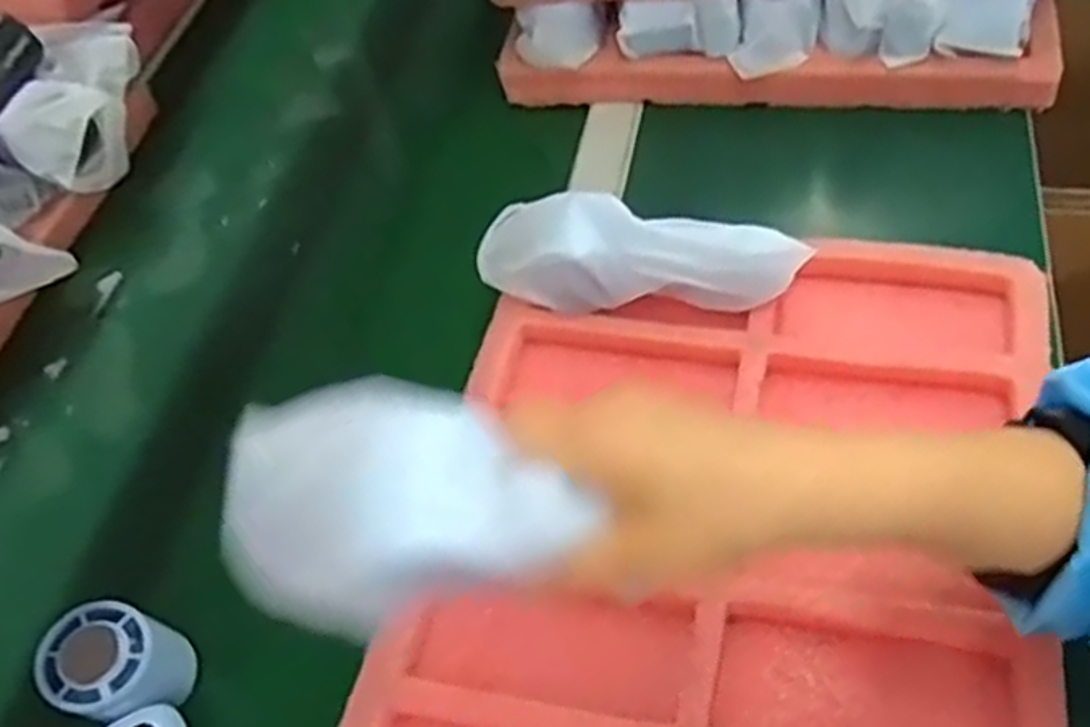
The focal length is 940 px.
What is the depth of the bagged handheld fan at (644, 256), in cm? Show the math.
Edge pixels: (477, 251), (813, 251)
Actual size ≈ 20.8 cm
Size in the image = 813 - 477 = 336 px
Depth = focal length * actual size / size in the image = 940 * 20.8 / 336 = 58.2 cm
